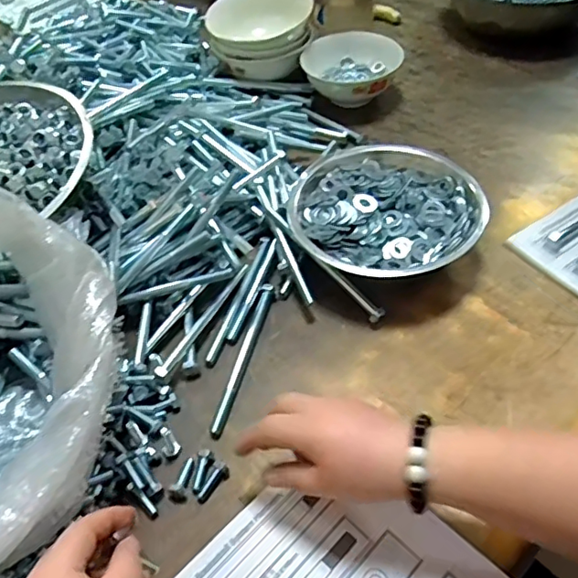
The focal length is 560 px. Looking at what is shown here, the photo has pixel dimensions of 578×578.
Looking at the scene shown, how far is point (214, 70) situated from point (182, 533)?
0.640m

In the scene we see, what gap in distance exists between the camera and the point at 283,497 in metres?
0.406

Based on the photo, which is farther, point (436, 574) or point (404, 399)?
point (404, 399)

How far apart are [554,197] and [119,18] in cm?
66.2

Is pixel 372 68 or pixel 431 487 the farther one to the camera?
pixel 372 68

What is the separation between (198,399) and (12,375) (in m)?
0.146

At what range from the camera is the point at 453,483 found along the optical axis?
31.8 centimetres

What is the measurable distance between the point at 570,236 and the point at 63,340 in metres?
0.481

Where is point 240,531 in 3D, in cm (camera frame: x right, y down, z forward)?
(-3.5, 17.2, 39.7)

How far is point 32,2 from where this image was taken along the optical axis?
1.093m

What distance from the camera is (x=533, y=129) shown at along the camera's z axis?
2.292 ft

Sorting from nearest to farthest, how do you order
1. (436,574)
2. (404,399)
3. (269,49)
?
(436,574), (404,399), (269,49)

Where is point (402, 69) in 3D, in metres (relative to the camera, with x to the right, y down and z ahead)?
(0.163, -0.313, 0.802)

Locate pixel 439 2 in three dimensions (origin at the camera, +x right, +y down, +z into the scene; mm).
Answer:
(256, -489, 955)

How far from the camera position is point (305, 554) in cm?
38.3

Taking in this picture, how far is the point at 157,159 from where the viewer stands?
579 millimetres

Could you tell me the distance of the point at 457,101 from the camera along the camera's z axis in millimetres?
747

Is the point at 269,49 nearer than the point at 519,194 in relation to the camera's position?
No

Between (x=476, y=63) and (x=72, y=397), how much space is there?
0.727 meters

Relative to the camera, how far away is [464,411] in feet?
1.483

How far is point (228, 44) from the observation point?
757mm

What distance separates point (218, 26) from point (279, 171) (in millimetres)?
277

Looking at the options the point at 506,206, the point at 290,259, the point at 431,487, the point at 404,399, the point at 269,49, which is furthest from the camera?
the point at 269,49
